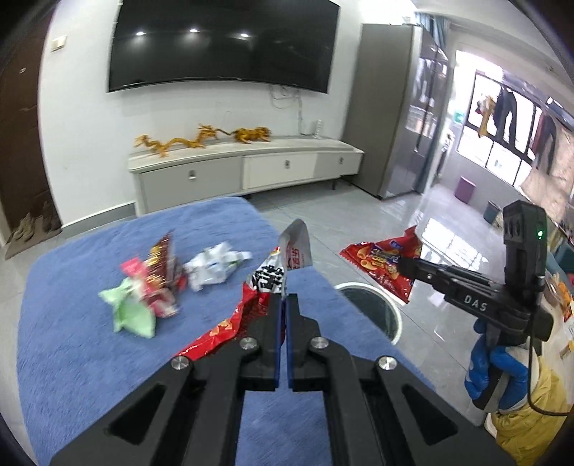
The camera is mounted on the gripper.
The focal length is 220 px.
The depth of the surface at (x=282, y=103) is 5 ft.
The camera sees the surface at (x=190, y=309) at a depth of 1 ft.
Measured in 3D, the distance from the surface at (x=433, y=160) to the surface at (x=190, y=309) is 9 ft.
The camera sees the surface at (x=433, y=160) at a depth of 7 ft.
